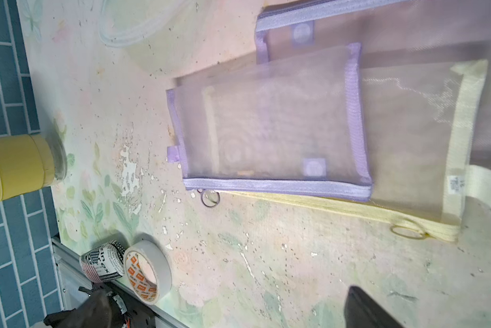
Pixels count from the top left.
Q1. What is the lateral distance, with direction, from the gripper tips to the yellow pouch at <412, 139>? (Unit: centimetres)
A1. 14.4 to the right

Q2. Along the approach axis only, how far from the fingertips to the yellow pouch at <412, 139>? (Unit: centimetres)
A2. 12.2

